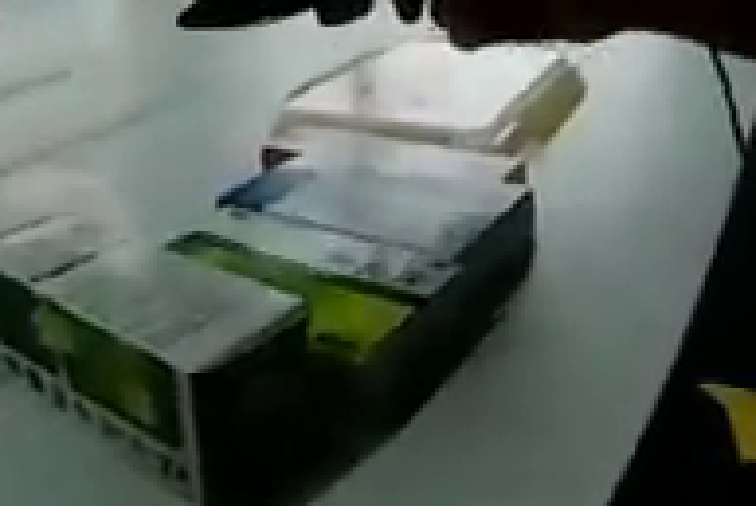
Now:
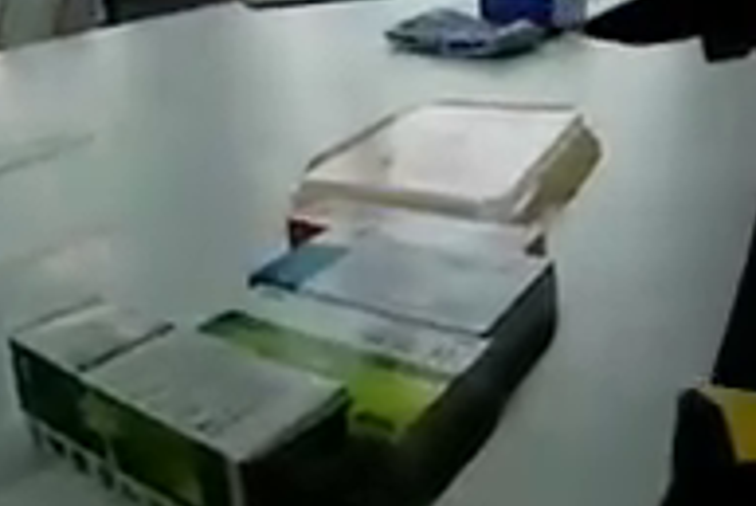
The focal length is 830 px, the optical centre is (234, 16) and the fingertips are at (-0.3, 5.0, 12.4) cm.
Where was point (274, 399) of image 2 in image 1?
[230, 313]
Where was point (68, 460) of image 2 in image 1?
[22, 378]
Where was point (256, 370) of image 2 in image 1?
[214, 284]
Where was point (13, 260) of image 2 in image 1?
out of view
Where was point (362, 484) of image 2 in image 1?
[323, 403]
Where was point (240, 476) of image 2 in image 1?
[191, 389]
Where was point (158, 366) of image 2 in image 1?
[112, 278]
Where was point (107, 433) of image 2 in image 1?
[61, 350]
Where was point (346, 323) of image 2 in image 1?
[314, 244]
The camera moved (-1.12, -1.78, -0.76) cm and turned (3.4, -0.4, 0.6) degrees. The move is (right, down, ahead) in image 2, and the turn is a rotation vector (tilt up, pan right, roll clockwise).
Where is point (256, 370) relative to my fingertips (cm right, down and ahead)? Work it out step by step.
Same point in image 1: (214, 284)
Lens distortion: too large to triangulate
Depth by eye ~ 26.3 cm
Right of the camera ~ 0.8 cm
Down from the camera ~ 12.0 cm
From the fingertips = (right, down, depth) - fingertips = (0.8, 12.0, 26.3) - (-0.3, 5.0, 12.4) = (1.1, 7.0, 13.9) cm
Would the fingertips close on that exact spot? no
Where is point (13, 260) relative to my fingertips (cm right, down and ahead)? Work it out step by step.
Same point in image 1: out of view, so can't triangulate
Depth by eye ~ 33.8 cm
Right of the camera ~ -9.5 cm
Down from the camera ~ 10.5 cm
From the fingertips = (right, down, depth) - fingertips = (-9.5, 10.5, 33.8) - (-0.3, 5.0, 12.4) = (-9.2, 5.5, 21.4) cm
Would the fingertips close on that exact spot? no
